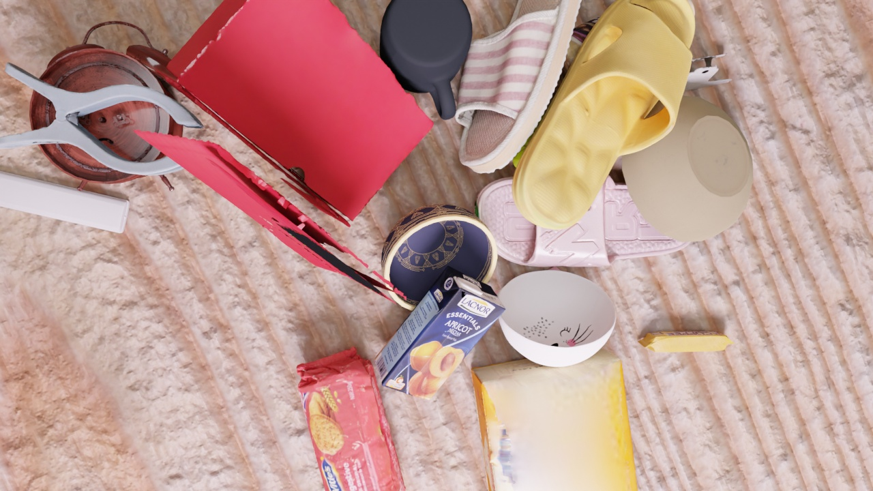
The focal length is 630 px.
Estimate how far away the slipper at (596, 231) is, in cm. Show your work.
Edges: (496, 246), (688, 243)
Real span parallel to the image plane ≈ 19.5 cm
Apparent span = sqrt((688 - 496)^2 + (246 - 243)^2) = 192 px
Depth = focal length * real span / apparent span = 630 * 19.5 / 192 = 64.0 cm
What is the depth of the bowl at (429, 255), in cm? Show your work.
Edges: (381, 273), (491, 233)
Real span parallel to the image plane ≈ 11.5 cm
Apparent span = sqrt((491 - 381)^2 + (273 - 233)^2) = 117 px
Depth = focal length * real span / apparent span = 630 * 11.5 / 117 = 61.9 cm
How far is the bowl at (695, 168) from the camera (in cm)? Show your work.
Edges: (739, 127), (646, 220)
Real span parallel to the image plane ≈ 13.1 cm
Apparent span = sqrt((739 - 646)^2 + (220 - 127)^2) = 132 px
Depth = focal length * real span / apparent span = 630 * 13.1 / 132 = 62.5 cm
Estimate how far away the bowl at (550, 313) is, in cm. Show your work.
Edges: (498, 319), (615, 318)
Real span parallel to the image plane ≈ 11.6 cm
Apparent span = sqrt((615 - 498)^2 + (319 - 318)^2) = 117 px
Depth = focal length * real span / apparent span = 630 * 11.6 / 117 = 62.5 cm
